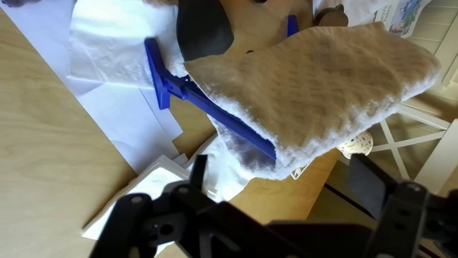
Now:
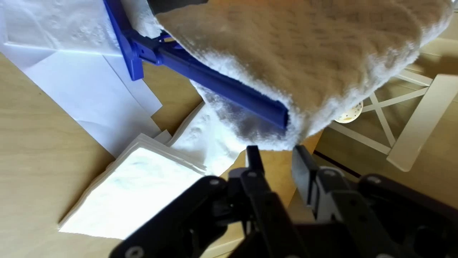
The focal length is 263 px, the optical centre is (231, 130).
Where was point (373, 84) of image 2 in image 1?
[357, 129]
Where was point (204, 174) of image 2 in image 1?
[214, 197]
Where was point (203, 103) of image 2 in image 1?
[217, 133]
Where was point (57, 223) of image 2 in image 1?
[81, 228]
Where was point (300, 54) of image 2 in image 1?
[294, 102]
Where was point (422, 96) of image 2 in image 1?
[439, 139]
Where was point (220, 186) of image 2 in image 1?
on the gripper
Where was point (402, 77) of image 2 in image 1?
[418, 119]
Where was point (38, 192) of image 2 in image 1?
[70, 198]
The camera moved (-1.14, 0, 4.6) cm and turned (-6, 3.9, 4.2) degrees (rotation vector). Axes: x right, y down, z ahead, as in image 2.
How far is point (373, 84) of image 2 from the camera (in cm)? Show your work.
In image 1: (357, 129)
Lens distortion: small
With the camera's turn undone = (357, 129) rotated by (6, -3.9, -4.2) degrees = (335, 93)
Shift in x = 335 - 373 = -38 px
Pixels from centre = 335 - 231 = 104 px
Depth = (focal length * move right - pixels from centre * move ahead) / shift = (263 * (-1.14) - 104 * 4.6) / (-38) = (-299.82 - 478.4) / (-38) = -778.22 / (-38) = 20.5 cm
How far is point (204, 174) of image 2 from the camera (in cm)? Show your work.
In image 1: (214, 197)
Lens distortion: small
With the camera's turn undone = (214, 197) rotated by (6, -3.9, -4.2) degrees = (200, 170)
Shift in x = 200 - 204 = -4 px, too small to triangulate
Depth by eye: about 47.3 cm
